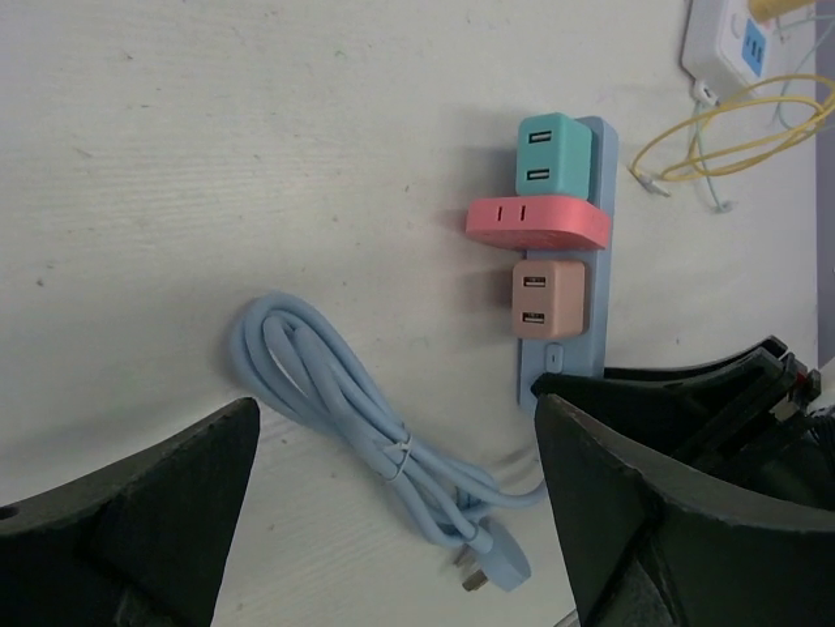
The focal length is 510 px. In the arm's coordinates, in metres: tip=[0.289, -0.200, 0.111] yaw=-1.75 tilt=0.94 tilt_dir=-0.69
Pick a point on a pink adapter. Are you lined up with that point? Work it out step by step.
Pink adapter: pixel (517, 222)
Spot straight below the gripper: (296, 364)
Error right in the image: about 0.101 m
Error up in the image: about 0.064 m
Image right, in the arm's axes = (cos(yaw), sin(yaw)) = (cos(-1.75), sin(-1.75)) = (-0.178, -0.984)
Image up, in the arm's axes = (-sin(yaw), cos(yaw)) = (0.984, -0.178)
Move = error right * image right + error up * image up = 0.101 * (-0.178, -0.984) + 0.064 * (0.984, -0.178) = (0.045, -0.111) m
Goal = tip + move = (0.289, -0.200) + (0.045, -0.111) = (0.334, -0.311) m
Distance to move = sqrt(0.045^2 + (-0.111)^2) = 0.120 m
Lined up (within 0.02 m)? 0.120 >= 0.02, so no
